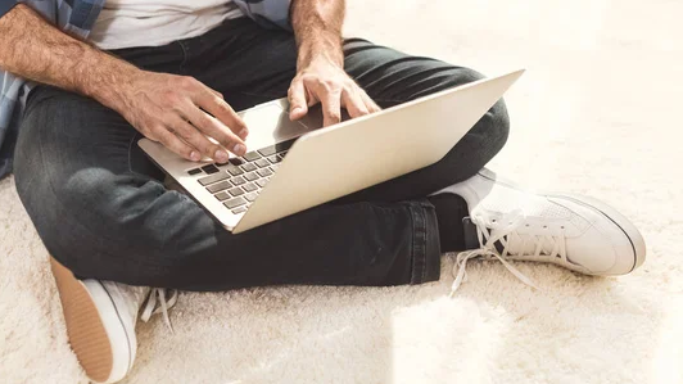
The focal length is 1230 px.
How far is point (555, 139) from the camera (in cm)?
180.4
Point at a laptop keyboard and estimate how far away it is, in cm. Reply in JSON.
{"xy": [242, 176], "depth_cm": 140.6}
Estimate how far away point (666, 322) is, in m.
1.48
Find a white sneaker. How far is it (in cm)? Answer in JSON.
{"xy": [547, 229], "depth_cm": 151.1}
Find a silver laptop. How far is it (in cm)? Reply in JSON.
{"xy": [328, 154], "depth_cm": 126.7}
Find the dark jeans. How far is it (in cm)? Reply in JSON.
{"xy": [191, 245], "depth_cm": 137.4}
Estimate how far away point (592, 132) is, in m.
1.82
